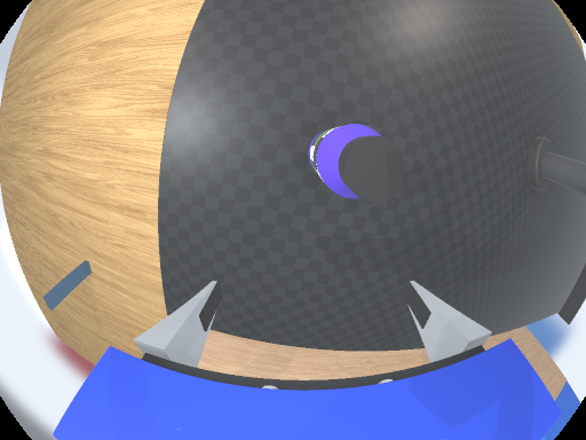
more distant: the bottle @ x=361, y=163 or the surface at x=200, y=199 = surface at x=200, y=199
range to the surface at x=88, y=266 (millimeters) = 1227
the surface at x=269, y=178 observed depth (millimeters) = 191
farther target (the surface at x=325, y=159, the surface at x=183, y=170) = surface at x=183, y=170
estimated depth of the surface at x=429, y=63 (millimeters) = 145
